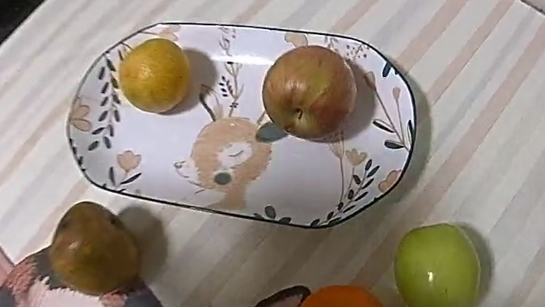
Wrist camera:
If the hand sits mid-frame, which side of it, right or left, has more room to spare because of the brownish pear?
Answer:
right
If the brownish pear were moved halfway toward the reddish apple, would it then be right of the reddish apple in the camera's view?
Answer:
no
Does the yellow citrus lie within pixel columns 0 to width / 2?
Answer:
yes
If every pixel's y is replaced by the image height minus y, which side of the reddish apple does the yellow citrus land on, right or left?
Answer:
left
